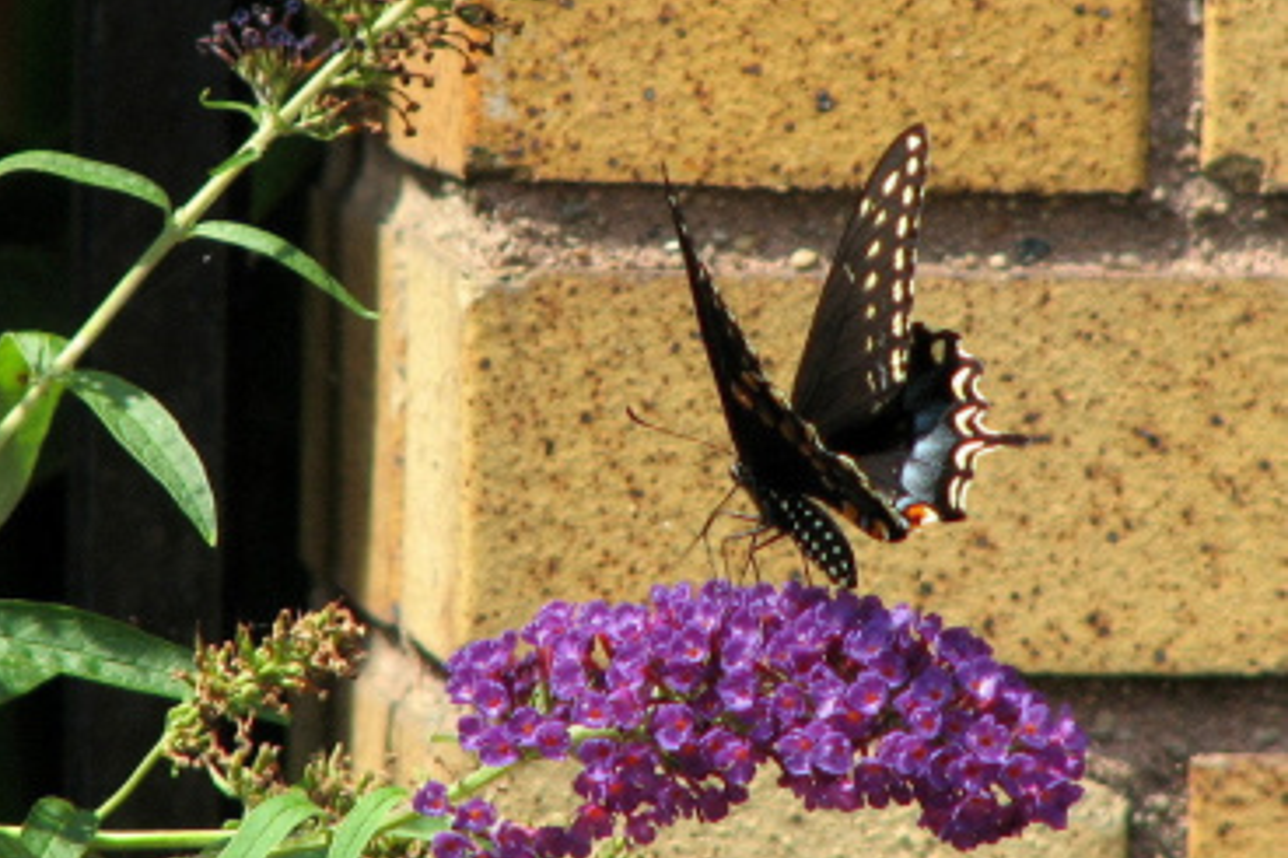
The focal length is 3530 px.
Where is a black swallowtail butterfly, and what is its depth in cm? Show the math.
Position in the image: (852, 386)
Endpoints: (845, 586), (894, 141)
Apparent size = √((894 − 845)² + (586 − 141)²) = 448 px
Physical size ≈ 5.7 cm
Depth = focal length × physical size / apparent size = 3530 × 5.7 / 448 = 44.9 cm
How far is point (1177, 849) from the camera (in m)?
0.485
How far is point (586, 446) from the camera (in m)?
0.485
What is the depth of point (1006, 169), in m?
0.480
